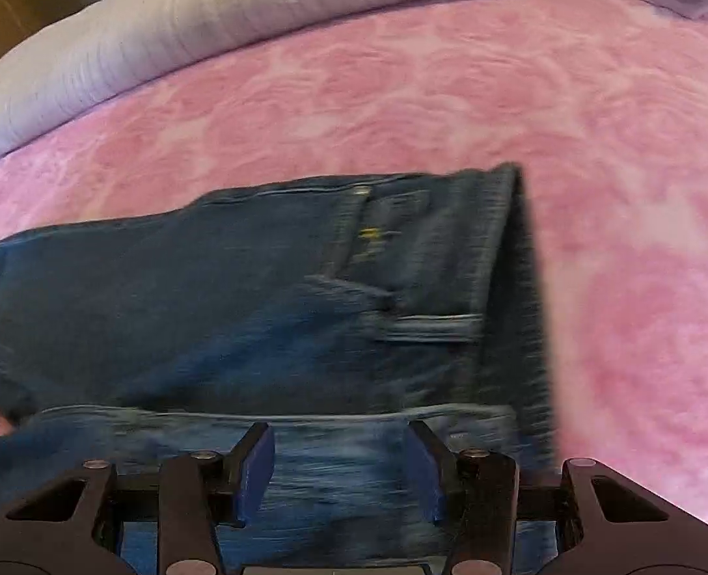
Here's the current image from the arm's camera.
**Distance of point [605, 66] from the lens?**
15 inches

**depth from camera for point [563, 310]**
10 inches

**I need to know if point [381, 46] is closer than 40 inches to the camera. Yes or no?**
Yes

**Please identify which of point [657, 436] and point [518, 68] is nearest the camera.**
Point [657, 436]

**What depth would a depth sensor at the camera report for point [431, 82]?**
17 inches

**distance from point [605, 66] to point [638, 442]?**
15 inches

